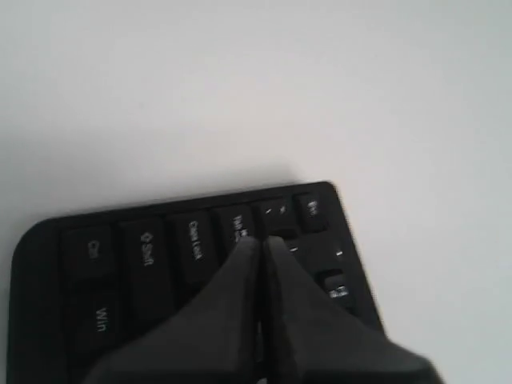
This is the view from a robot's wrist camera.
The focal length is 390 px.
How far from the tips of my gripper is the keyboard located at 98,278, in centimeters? 6 cm
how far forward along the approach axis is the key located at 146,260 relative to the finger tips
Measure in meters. 0.03 m
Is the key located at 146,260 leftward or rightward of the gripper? Left
